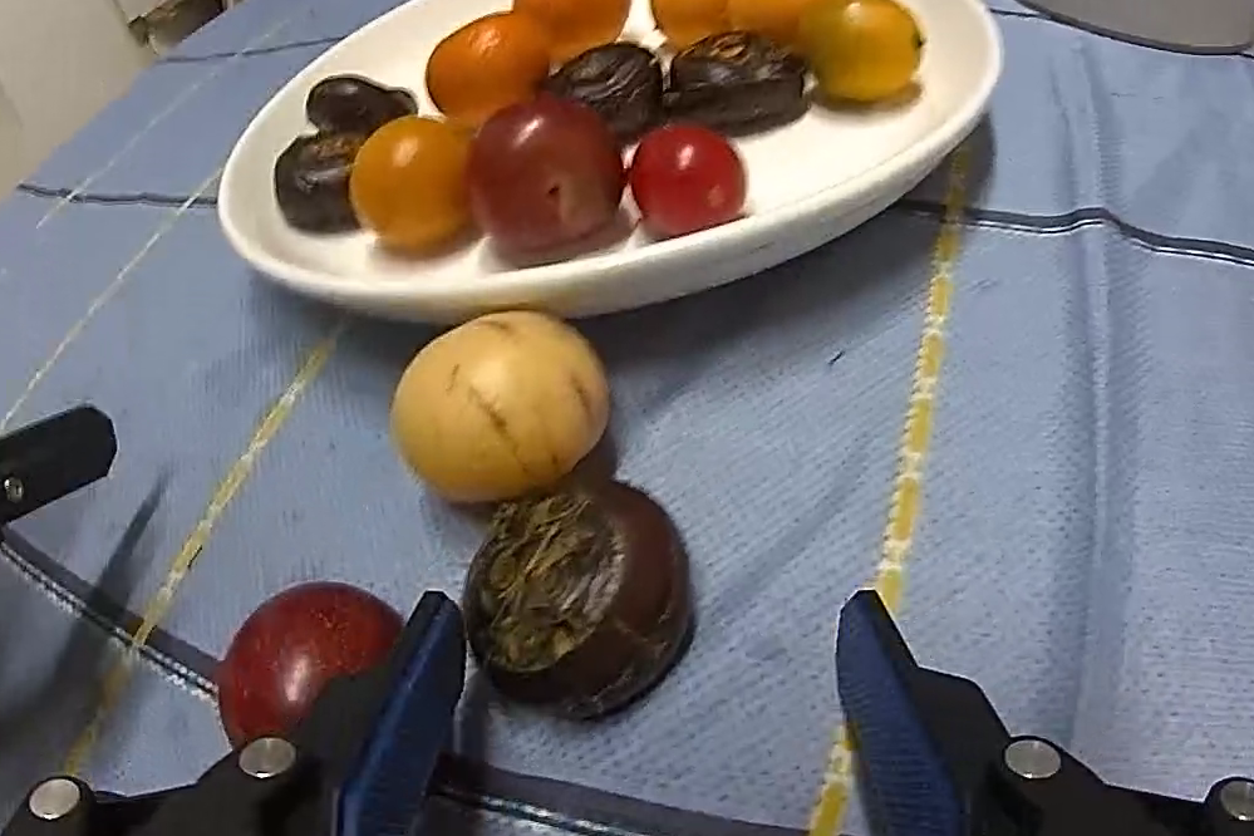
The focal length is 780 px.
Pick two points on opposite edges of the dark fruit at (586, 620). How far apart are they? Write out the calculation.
Real size ≈ 3.8 cm
Edge pixels: (543, 497), (618, 710)
Size in pixels = √((618 - 543)² + (710 - 497)²) = 226 px
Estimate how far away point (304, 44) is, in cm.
42.4
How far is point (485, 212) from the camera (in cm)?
18.4
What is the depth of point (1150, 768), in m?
0.099
